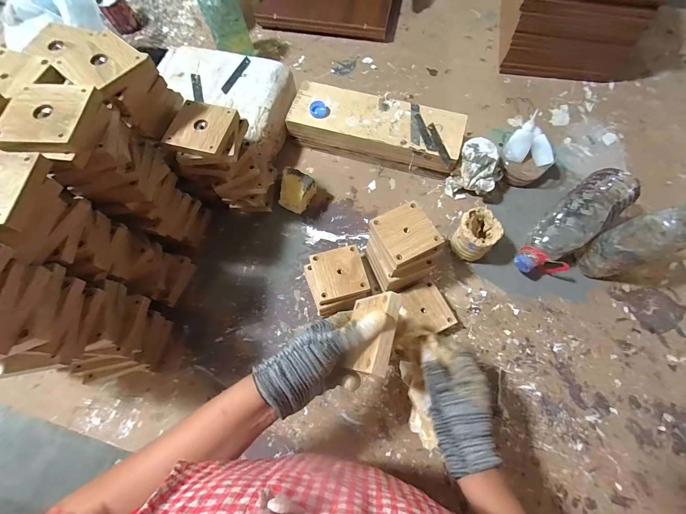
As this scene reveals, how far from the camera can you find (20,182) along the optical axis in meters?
0.28

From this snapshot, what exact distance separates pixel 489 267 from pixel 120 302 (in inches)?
23.45

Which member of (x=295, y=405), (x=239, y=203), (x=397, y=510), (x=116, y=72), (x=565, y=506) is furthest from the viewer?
(x=239, y=203)

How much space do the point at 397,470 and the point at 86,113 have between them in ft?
1.94

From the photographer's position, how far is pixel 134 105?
1.279 feet

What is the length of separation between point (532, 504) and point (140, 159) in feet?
2.36

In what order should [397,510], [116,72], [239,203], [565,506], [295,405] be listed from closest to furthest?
[397,510]
[295,405]
[116,72]
[565,506]
[239,203]

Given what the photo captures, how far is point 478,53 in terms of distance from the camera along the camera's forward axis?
0.71 metres

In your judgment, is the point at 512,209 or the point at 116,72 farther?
the point at 512,209

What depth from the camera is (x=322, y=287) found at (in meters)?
0.47

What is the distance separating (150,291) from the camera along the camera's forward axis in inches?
18.94

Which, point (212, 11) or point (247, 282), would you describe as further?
point (212, 11)

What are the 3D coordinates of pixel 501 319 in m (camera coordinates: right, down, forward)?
(0.274, 0.108, 0.517)

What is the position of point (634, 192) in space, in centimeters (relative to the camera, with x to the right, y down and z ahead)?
(49.4, -10.9, 50.7)

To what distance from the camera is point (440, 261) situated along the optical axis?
1.833 ft

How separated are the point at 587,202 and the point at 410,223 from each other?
31.2 cm

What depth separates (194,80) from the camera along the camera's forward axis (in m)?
0.59

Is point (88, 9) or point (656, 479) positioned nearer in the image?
point (656, 479)

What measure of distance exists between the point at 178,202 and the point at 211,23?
1.360 ft

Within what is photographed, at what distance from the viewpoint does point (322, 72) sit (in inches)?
28.36

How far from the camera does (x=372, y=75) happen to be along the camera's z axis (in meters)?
0.71

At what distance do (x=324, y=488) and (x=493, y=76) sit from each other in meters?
0.84

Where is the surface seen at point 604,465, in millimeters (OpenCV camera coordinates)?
(382, 304, 437)
